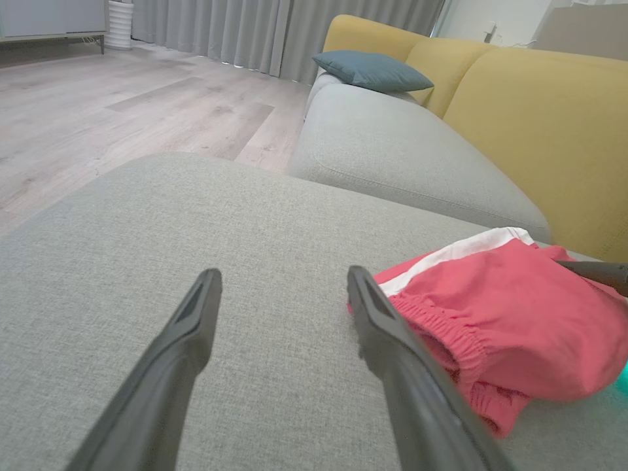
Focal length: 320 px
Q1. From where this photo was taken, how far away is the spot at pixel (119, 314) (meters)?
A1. approx. 0.20 m

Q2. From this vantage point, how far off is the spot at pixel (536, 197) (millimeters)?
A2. approx. 840 mm

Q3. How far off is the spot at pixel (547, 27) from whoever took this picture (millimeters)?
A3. approx. 1548 mm

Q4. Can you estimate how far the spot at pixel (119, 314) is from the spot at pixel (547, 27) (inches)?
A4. approx. 81 in

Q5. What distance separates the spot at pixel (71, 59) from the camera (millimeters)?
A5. approx. 2100 mm

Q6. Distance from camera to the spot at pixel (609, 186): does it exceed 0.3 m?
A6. yep

